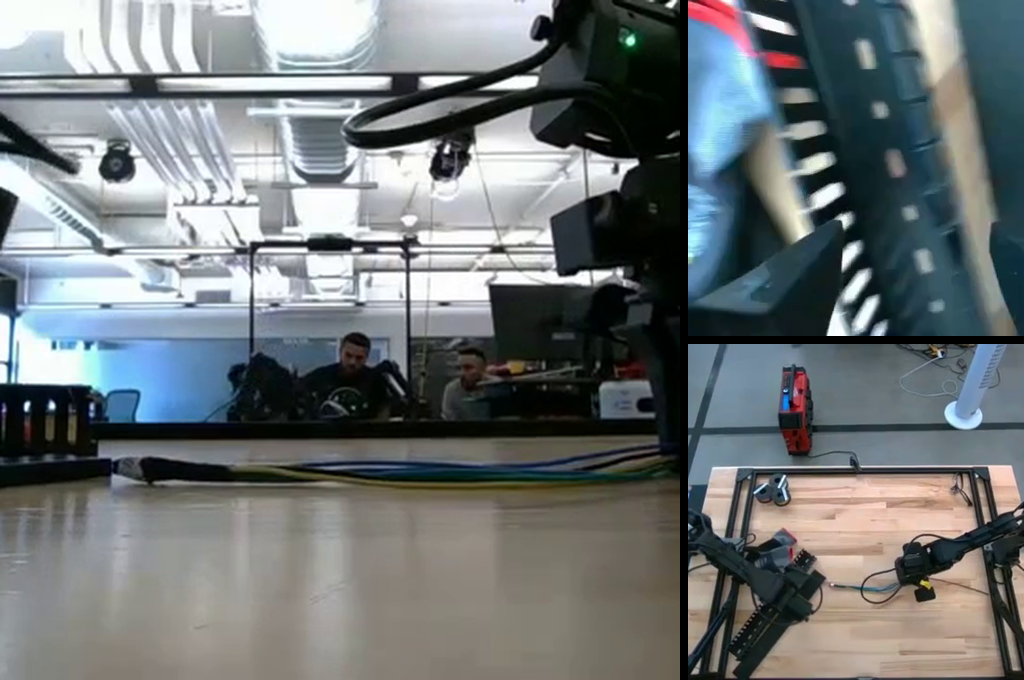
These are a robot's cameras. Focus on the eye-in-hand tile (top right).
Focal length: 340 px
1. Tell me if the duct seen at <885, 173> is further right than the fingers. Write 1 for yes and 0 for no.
0
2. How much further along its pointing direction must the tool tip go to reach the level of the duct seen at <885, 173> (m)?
0.032 meters.
